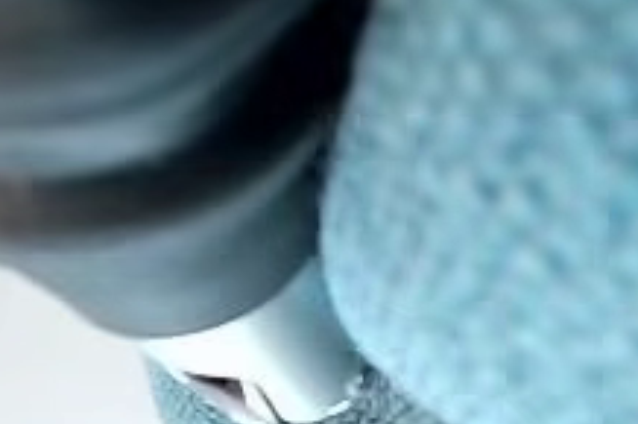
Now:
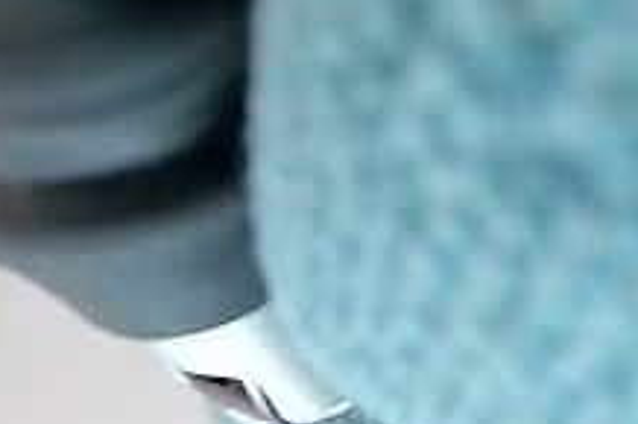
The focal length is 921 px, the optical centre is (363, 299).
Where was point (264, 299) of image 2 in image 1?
on the gripper
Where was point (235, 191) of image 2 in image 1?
on the gripper
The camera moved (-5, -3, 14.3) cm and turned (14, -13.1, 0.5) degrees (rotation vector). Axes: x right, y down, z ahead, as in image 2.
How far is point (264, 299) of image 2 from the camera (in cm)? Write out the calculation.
Same point in image 1: it moves with the camera, so can't triangulate
Depth ≈ 9.2 cm
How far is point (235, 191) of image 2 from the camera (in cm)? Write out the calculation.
Same point in image 1: it moves with the camera, so can't triangulate
Depth ≈ 7.9 cm
